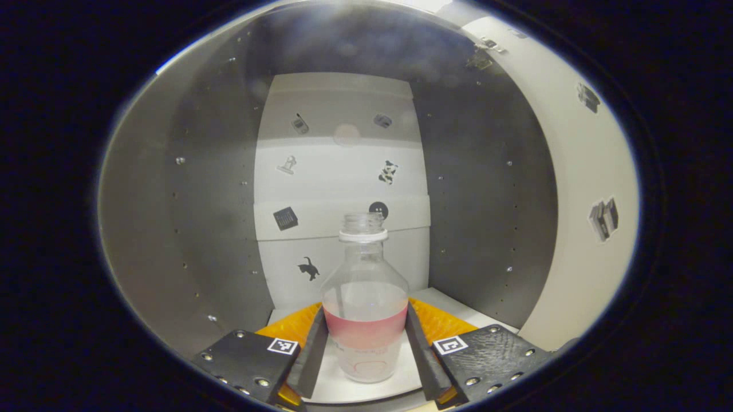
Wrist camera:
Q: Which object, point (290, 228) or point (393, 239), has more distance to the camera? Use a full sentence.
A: Ranking point (290, 228) and point (393, 239) by depth, the farther comes out as point (393, 239).
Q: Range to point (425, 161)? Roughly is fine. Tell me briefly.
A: The z-distance from the camera to point (425, 161) is 17 cm.
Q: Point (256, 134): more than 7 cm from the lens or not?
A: yes
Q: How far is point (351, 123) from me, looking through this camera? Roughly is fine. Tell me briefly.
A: The depth at point (351, 123) is 15 cm.
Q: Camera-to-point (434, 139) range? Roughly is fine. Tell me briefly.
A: Along the camera's viewing axis, point (434, 139) is 15 cm out.
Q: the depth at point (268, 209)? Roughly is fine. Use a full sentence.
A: From the viewpoint of this photo, point (268, 209) is 13 cm away.
